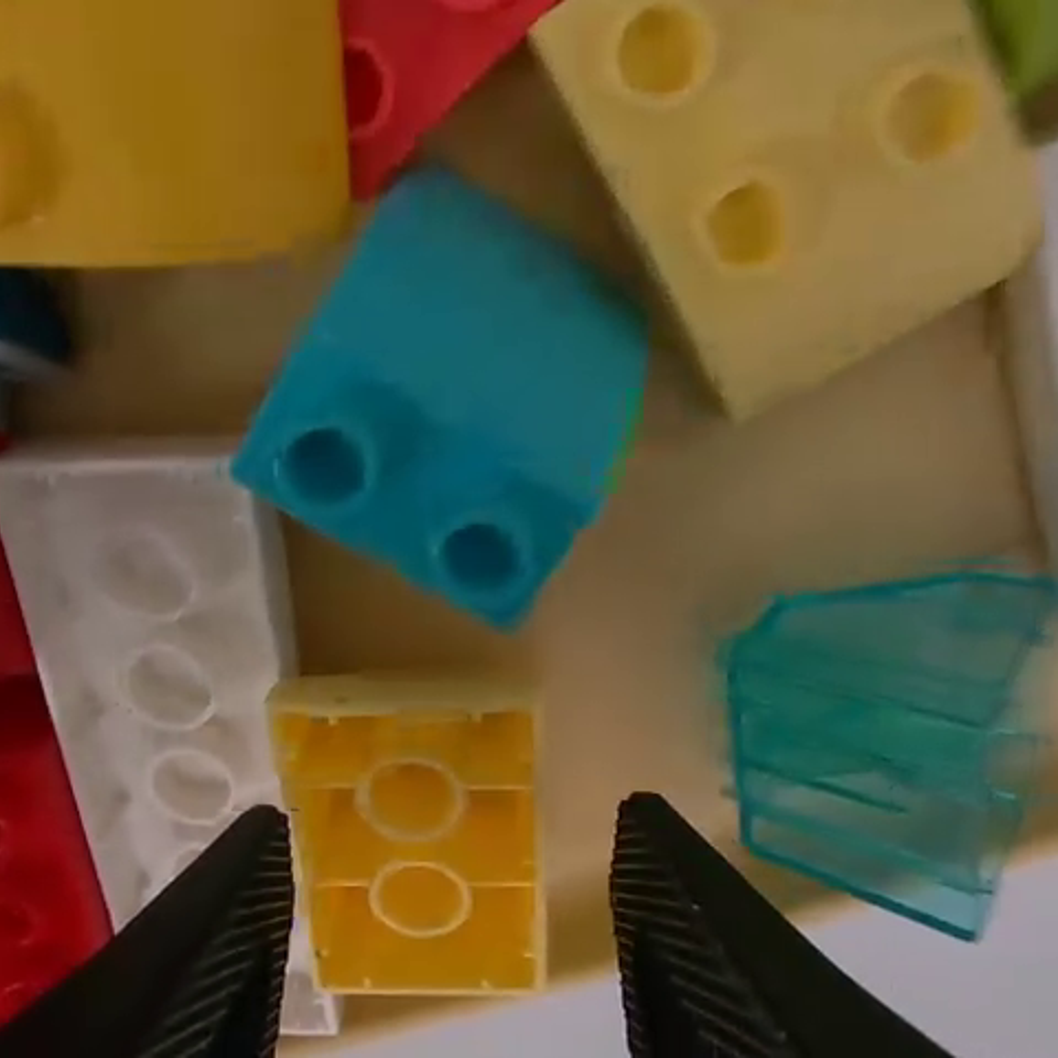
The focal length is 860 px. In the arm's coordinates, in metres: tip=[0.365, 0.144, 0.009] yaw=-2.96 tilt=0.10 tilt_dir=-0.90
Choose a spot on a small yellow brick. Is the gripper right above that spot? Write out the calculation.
Small yellow brick: pixel (415, 847)
Going straight down, the gripper lands at: (459, 778)
Error right in the image ≈ -0.005 m
Error up in the image ≈ -0.011 m
Image right, in the arm's axes = (cos(yaw), sin(yaw)) = (cos(-2.96), sin(-2.96)) = (-0.984, -0.181)
Image up, in the arm's axes = (-sin(yaw), cos(yaw)) = (0.181, -0.984)
Move = error right * image right + error up * image up = -0.005 * (-0.984, -0.181) + (-0.011) * (0.181, -0.984) = (0.003, 0.012) m
Goal = tip + move = (0.365, 0.144) + (0.003, 0.012) = (0.368, 0.156) m
Distance to move = sqrt(0.003^2 + 0.012^2) = 0.012 m
Lined up (within 0.02 m)? 0.012 < 0.02, so yes
